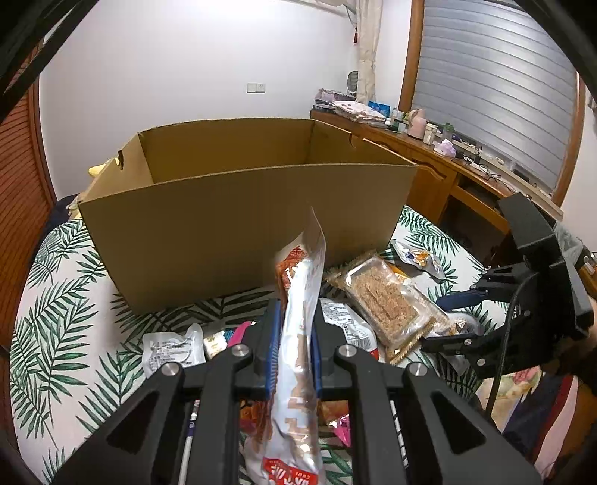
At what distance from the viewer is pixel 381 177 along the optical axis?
0.195 metres

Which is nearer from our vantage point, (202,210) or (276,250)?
(202,210)

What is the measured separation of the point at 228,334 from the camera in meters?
0.163

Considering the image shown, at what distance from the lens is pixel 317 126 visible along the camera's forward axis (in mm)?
362

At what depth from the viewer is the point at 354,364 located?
0.235ft

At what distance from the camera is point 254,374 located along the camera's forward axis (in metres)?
0.072

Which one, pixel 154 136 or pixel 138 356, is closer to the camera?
pixel 138 356

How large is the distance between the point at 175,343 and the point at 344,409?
12.8cm

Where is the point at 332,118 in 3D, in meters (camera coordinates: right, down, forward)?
(0.322, -1.159, 1.802)

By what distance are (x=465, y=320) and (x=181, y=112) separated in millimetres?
2062

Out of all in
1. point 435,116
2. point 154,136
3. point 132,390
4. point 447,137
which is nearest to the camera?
point 132,390

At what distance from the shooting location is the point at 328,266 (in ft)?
0.833

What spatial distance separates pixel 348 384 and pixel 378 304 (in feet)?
0.474

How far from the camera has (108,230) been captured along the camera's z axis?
113 millimetres

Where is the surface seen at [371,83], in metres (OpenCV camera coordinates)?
(0.689, -1.509, 1.620)

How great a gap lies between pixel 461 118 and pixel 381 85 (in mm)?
823

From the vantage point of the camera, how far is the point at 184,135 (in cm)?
28.7
